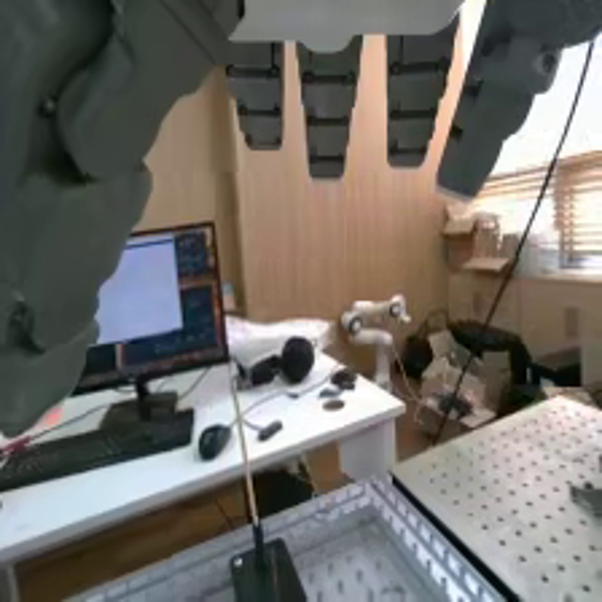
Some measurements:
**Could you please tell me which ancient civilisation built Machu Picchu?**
The Inca civilisation

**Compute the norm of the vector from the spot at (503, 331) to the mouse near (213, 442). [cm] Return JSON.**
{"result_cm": 212}

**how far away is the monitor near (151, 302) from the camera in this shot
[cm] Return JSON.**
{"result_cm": 105}

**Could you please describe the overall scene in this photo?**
The photo shows an indoor workspace with a white desk holding a computer screen, a keyboard and various small items, seen beneath the dark grey fingers of a robotic hand. A perforated metal surface and a grey tray are in the foreground. Behind the desk are a wood-panelled wall, a white robot arm, some cardboard boxes and a bright window with blinds.

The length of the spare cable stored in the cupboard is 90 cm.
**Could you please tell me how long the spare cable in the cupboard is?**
The spare cable in the cupboard is 90 cm long.

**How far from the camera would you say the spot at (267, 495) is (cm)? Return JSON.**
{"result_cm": 118}

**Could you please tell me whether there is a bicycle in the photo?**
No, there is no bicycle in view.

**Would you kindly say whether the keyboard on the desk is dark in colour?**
Yes, it is dark.

